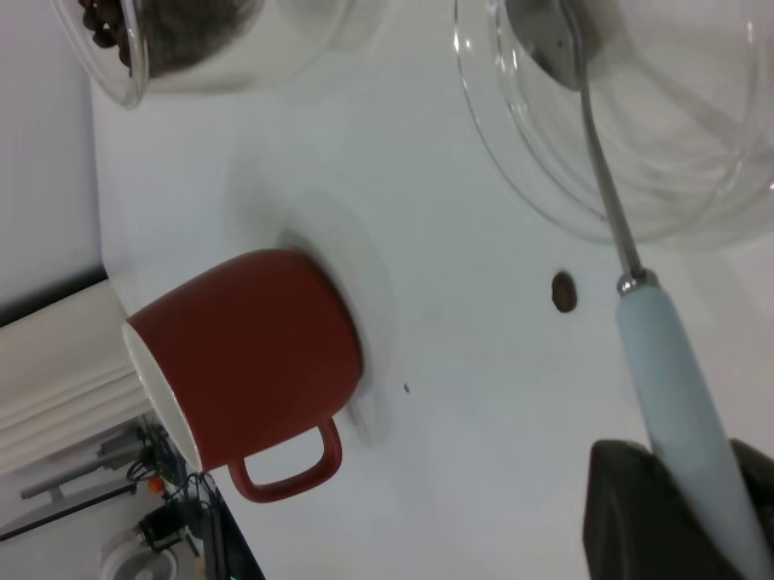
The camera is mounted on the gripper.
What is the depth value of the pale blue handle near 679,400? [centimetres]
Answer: It's 11.0 centimetres away.
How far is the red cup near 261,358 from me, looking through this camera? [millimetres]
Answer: The depth is 322 millimetres.
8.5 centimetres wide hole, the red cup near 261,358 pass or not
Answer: Nope.
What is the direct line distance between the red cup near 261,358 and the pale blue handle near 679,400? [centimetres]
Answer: Best guess: 23.2 centimetres.
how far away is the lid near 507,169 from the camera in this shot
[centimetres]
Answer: Looks like 21.0 centimetres.
